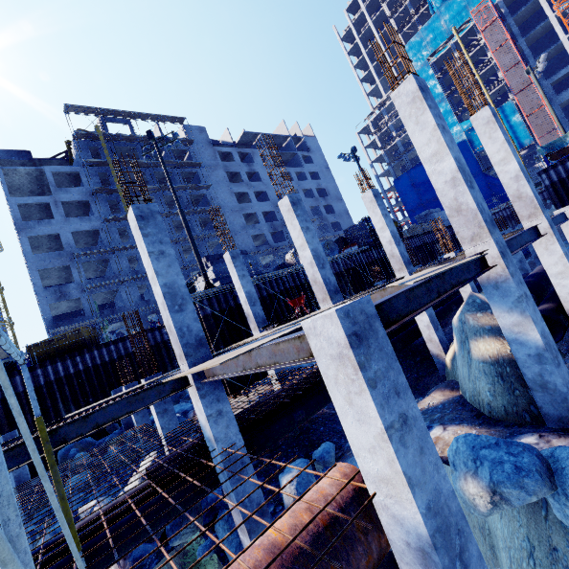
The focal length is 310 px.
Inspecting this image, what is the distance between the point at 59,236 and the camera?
37.7 meters

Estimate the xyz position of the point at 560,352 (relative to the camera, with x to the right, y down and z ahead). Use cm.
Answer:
(826, 201, 897)

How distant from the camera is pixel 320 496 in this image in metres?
4.44

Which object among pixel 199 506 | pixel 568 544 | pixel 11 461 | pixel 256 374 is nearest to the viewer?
pixel 568 544

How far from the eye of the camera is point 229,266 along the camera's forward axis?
48.1ft

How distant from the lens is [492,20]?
47.2 m

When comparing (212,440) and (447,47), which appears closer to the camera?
(212,440)

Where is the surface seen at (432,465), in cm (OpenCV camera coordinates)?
(155, 188, 319)

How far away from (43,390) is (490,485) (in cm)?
2301

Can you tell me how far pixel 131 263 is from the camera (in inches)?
1745

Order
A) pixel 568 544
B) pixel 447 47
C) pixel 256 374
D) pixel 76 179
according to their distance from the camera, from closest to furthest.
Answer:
pixel 568 544 → pixel 256 374 → pixel 76 179 → pixel 447 47

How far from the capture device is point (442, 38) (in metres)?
57.2

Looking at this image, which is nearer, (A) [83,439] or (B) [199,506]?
(B) [199,506]

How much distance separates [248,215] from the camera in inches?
2150

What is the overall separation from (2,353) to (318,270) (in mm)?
7839

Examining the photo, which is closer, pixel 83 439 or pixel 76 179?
pixel 83 439

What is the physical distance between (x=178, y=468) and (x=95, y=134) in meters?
46.1

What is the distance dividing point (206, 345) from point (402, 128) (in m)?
70.4

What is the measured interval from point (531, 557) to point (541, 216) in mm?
9199

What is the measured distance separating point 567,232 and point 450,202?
10225 millimetres

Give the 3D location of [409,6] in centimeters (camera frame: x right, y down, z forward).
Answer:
(2583, -5740, 6154)

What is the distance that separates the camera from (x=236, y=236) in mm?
49377

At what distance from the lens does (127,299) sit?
37863 mm
